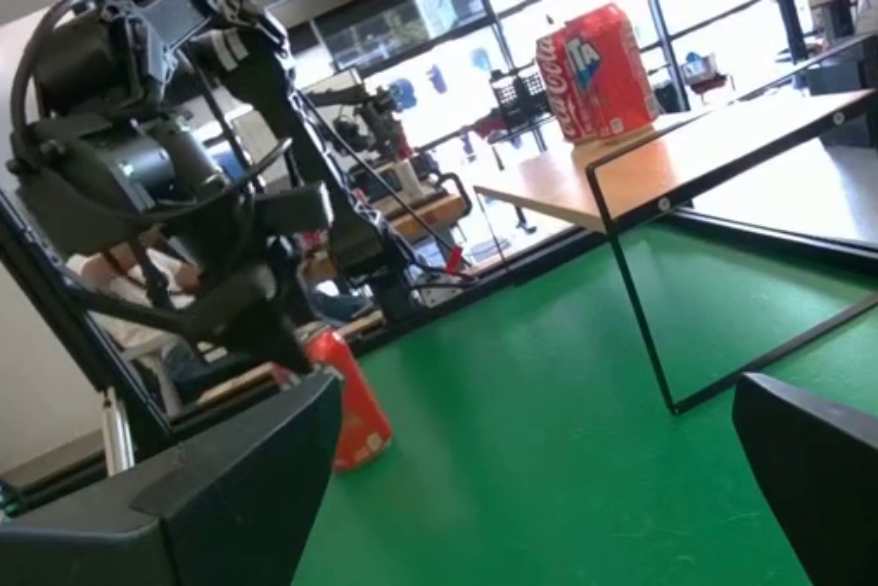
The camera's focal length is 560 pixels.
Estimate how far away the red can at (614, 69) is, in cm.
51.9
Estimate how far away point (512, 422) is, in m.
0.469
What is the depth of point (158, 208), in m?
0.353
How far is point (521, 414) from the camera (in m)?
0.474
